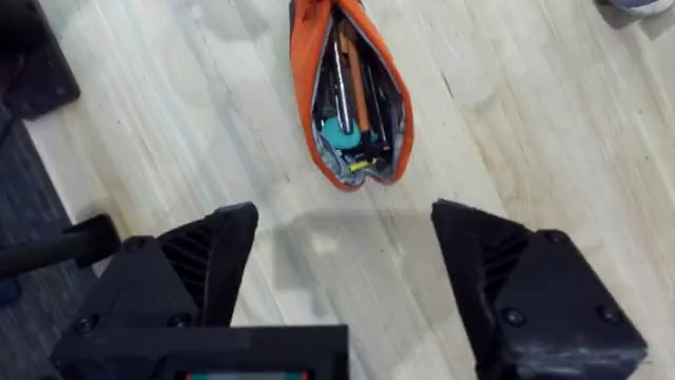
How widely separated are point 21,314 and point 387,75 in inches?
56.25

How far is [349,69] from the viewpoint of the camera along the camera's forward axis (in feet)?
1.32

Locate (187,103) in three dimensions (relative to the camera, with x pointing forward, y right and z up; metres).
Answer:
(0.432, -0.173, 0.090)

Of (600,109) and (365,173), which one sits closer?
(365,173)

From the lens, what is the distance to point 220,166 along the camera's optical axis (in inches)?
17.05

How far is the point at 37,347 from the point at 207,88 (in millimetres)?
1266

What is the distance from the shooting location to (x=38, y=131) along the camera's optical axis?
1.399ft

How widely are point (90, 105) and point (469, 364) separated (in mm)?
520

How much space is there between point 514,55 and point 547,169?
0.14 meters

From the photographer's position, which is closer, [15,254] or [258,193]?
[15,254]

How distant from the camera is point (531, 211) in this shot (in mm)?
444

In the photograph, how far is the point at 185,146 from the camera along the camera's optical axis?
0.43m

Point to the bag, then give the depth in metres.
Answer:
(350, 91), 0.403 metres

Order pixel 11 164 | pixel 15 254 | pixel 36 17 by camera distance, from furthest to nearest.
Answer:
1. pixel 11 164
2. pixel 36 17
3. pixel 15 254

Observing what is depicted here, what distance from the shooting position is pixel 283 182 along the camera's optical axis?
1.428ft

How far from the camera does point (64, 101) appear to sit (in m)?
0.42

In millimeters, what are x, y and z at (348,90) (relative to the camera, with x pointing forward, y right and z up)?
(401, 7, 98)

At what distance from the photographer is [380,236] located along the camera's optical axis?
43.9 centimetres
